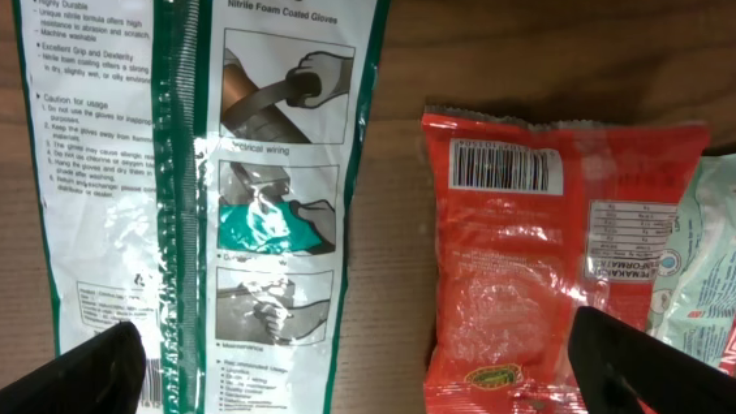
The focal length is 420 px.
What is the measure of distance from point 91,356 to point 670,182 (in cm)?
19.6

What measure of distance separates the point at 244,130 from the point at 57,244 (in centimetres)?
9.6

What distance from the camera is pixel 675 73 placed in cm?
19.8

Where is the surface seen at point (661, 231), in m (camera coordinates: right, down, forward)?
(0.113, 0.009, 0.168)

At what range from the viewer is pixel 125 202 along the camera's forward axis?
16.3 cm

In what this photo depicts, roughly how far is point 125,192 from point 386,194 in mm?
110

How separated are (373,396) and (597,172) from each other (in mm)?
166

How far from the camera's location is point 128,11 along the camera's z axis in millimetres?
138

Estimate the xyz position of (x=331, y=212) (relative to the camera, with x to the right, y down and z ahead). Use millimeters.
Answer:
(-16, 2, 179)

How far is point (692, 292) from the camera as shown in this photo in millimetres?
215

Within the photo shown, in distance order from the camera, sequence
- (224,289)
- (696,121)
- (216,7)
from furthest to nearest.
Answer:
(696,121) → (224,289) → (216,7)

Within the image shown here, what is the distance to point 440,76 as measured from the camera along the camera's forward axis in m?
0.182

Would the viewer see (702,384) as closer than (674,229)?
Yes

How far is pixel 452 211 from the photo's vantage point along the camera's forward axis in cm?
18.0

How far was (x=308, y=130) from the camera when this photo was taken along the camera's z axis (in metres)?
0.162

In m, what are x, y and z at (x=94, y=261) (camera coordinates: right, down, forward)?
(-0.115, 0.023, 0.172)

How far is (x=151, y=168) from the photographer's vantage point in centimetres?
15.8

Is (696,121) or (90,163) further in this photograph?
(696,121)

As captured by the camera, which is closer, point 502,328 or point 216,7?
point 216,7

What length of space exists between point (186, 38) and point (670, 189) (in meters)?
0.189

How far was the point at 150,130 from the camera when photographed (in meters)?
0.152

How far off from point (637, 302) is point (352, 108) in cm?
13.6

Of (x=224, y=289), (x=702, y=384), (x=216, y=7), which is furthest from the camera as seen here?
(x=224, y=289)
